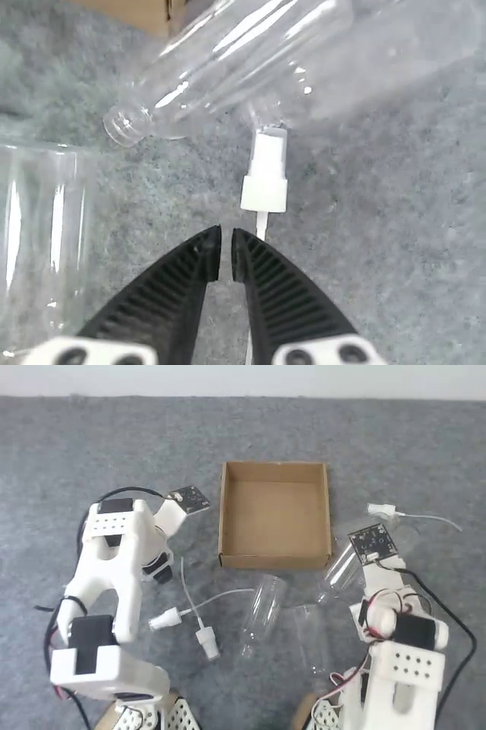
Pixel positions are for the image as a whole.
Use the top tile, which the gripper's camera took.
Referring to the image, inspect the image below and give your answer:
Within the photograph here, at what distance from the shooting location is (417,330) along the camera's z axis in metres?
0.221

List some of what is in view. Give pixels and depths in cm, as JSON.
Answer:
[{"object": "bare-necked bottle", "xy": [228, 69], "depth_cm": 18.3}]

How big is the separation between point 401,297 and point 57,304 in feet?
0.658

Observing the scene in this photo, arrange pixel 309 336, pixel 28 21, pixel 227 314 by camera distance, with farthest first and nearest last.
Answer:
pixel 227 314 > pixel 28 21 > pixel 309 336

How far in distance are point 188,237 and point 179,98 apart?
7.5cm

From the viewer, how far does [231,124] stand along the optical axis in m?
0.187

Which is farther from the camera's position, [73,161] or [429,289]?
[429,289]

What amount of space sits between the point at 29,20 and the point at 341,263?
0.210 m

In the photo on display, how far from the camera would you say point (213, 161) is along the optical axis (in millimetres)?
188

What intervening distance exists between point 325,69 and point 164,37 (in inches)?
3.47

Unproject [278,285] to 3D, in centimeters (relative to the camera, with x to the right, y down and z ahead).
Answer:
(0.8, 3.0, 10.2)

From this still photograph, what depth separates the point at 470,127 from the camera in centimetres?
21.0

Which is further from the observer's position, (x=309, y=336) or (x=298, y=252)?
(x=298, y=252)

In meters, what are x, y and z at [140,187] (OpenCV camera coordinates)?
(-0.059, 0.002, 0.183)

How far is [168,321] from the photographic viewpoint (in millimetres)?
87

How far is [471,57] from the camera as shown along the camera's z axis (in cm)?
20.4

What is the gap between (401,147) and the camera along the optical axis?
0.670ft

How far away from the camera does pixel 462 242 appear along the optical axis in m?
0.219
